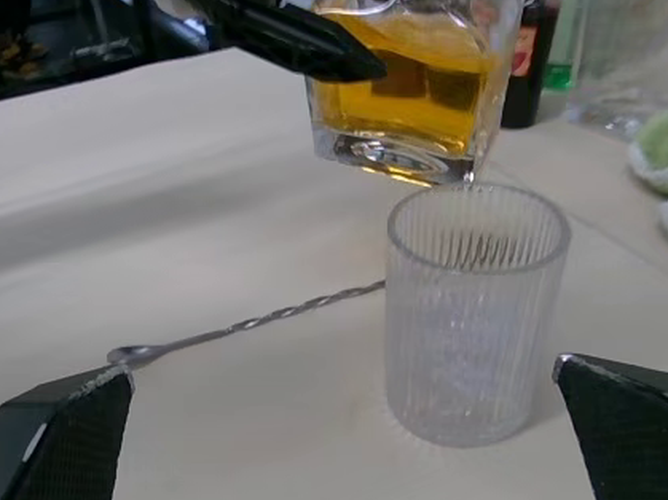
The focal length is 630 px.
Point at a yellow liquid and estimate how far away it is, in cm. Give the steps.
Pixel: (429, 96)
Edges: (389, 136), (414, 15)
Span in pixels = √((414 − 389)² + (136 − 15)²) = 124 px
Physical span ≈ 5.7 cm
Depth = focal length × physical span ÷ span in pixels = 630 × 5.7 ÷ 124 = 29.0 cm
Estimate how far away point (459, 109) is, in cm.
29.5
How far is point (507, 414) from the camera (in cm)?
27.2
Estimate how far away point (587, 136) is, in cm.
49.0
